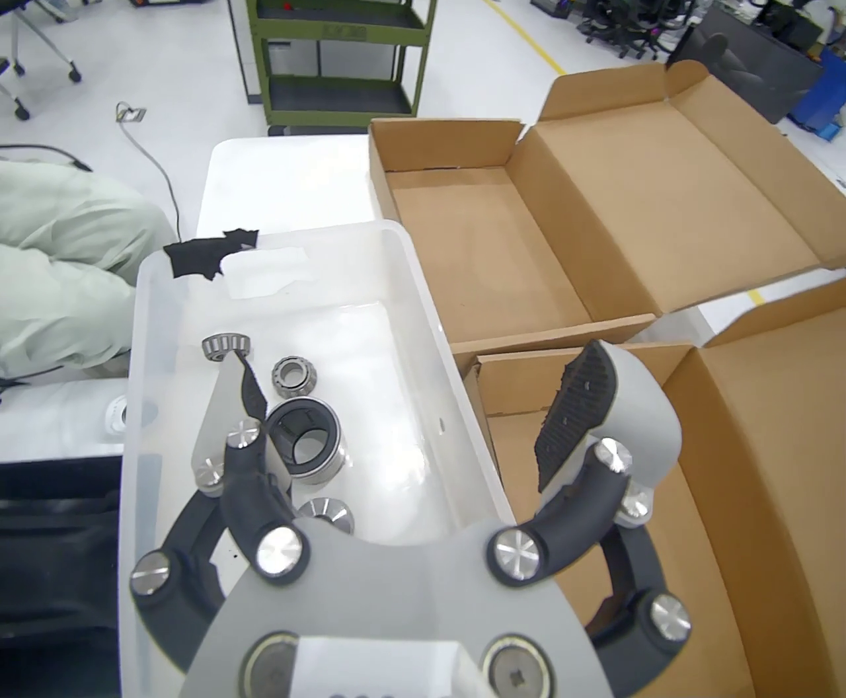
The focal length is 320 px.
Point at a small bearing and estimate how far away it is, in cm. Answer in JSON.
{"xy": [295, 378], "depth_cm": 28.5}
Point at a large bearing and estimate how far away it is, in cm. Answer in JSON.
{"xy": [309, 441], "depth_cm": 23.4}
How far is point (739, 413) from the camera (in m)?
0.229
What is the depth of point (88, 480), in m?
0.465
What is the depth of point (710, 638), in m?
0.211
